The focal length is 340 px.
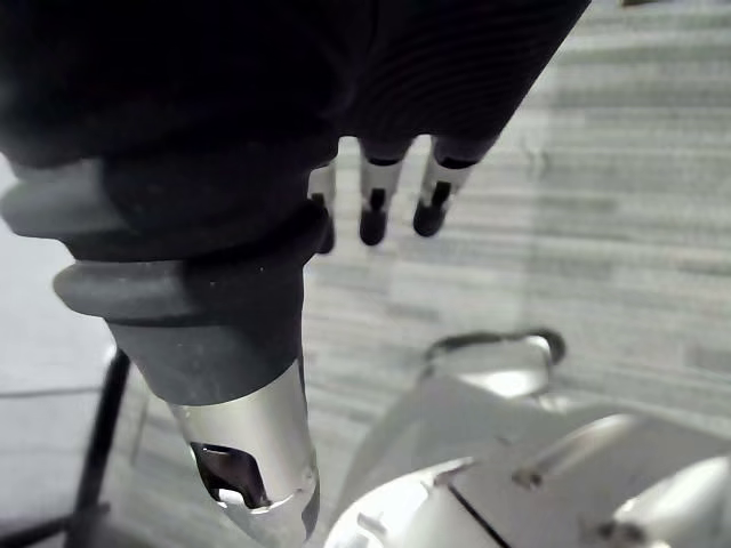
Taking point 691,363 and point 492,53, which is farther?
point 691,363

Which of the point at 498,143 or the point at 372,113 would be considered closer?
the point at 372,113

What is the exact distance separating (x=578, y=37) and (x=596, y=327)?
0.484 metres

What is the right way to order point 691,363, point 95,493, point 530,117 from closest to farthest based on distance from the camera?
point 691,363 → point 530,117 → point 95,493

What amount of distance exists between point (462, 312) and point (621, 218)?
273 millimetres

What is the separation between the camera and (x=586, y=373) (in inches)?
20.06

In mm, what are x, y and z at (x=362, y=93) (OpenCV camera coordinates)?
(1, -39, 69)

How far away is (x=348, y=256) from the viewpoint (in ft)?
2.150

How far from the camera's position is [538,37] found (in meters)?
0.067

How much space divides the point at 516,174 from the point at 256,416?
2.029 ft

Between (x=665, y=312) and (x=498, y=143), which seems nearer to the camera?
(x=665, y=312)

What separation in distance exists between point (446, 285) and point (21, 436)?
0.799 meters

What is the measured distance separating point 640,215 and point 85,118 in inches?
26.21

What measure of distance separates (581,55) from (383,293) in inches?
20.30

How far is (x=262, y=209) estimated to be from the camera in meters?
0.057

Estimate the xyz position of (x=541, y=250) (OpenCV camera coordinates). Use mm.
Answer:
(294, -58, 552)

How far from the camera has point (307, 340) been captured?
0.659 metres

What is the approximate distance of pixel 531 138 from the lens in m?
0.580

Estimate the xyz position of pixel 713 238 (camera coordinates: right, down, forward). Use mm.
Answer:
(506, -70, 487)

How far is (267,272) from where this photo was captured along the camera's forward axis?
6.3 cm

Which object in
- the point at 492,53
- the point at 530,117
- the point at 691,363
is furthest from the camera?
the point at 530,117

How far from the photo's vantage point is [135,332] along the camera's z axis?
0.064 meters

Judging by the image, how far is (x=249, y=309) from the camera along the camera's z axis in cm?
6.5
